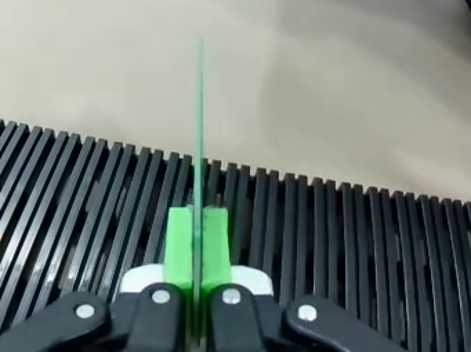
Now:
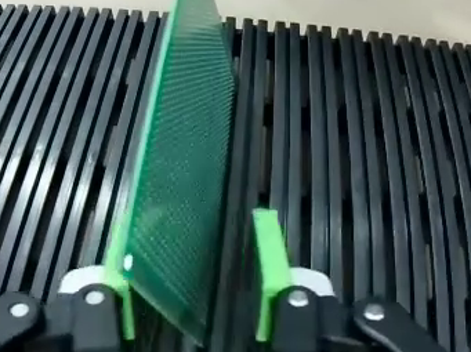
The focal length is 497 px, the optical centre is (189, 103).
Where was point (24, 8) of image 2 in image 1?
[0, 123]
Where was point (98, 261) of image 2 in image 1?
out of view
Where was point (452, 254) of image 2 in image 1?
out of view
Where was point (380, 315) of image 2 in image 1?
on the gripper
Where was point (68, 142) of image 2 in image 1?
[34, 261]
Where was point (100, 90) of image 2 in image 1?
[66, 215]
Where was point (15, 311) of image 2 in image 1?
on the gripper
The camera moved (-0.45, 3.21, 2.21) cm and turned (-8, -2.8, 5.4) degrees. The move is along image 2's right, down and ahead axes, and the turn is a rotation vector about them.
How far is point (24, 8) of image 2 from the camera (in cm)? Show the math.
Match in image 1: (0, 123)
Lens distortion: too large to triangulate
Estimated depth: about 25.5 cm
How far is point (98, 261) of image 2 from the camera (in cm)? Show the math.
Match in image 1: out of view, so can't triangulate
Estimated depth: about 17.2 cm
